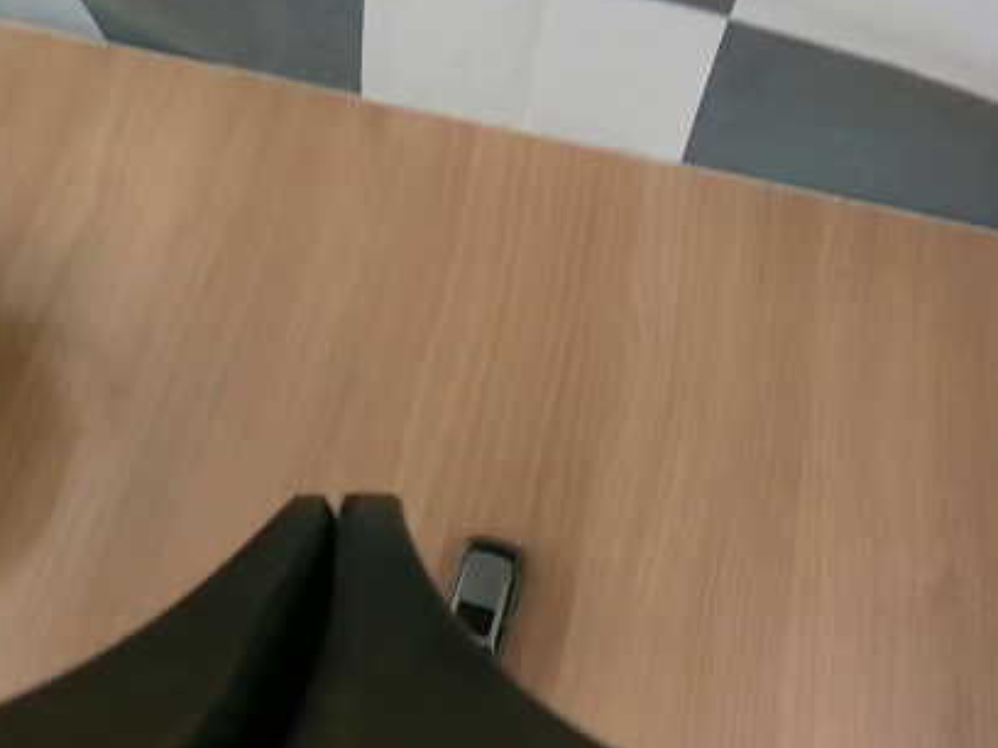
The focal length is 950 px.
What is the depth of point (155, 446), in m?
0.389
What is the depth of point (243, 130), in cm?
45.3
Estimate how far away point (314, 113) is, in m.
0.458
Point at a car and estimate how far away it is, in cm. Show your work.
Position in the image: (485, 585)
Edge pixels: (454, 588), (515, 604)
Size in the image = sqrt((515 - 454)^2 + (604 - 588)^2) = 63 px
True size: about 2.3 cm
Depth = focal length * true size / size in the image = 950 * 2.3 / 63 = 34.7 cm
